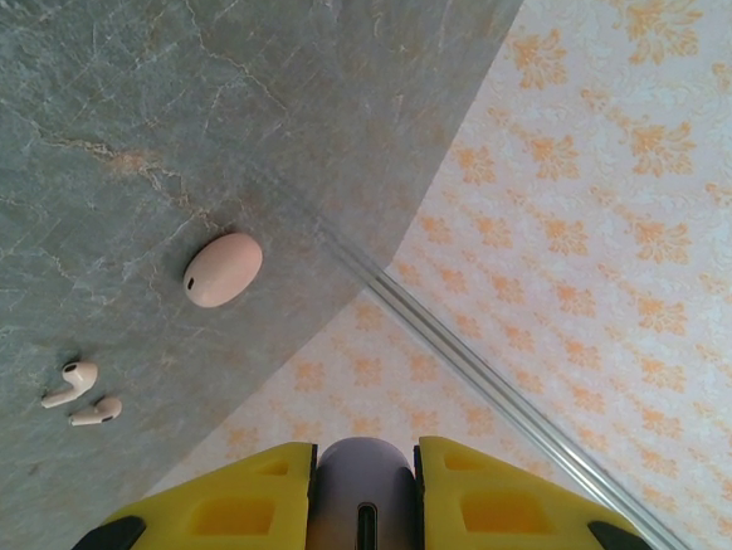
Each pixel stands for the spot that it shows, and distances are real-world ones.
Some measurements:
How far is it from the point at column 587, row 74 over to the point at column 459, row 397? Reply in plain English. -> The distance from the point at column 587, row 74 to the point at column 459, row 397 is 21.5 in.
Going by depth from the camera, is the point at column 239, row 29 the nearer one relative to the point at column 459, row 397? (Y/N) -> Y.
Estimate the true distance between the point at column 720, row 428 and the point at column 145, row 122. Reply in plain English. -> The segment joining the point at column 720, row 428 and the point at column 145, row 122 has a length of 25.6 in.
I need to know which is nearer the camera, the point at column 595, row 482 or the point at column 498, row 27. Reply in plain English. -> In the depth comparison of the point at column 595, row 482 and the point at column 498, row 27, the closer one is the point at column 498, row 27.
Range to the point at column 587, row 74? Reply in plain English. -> Seen from the camera, the point at column 587, row 74 lies at a depth of 15.9 in.
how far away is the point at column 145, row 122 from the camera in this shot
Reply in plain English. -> The depth of the point at column 145, row 122 is 6.8 in.
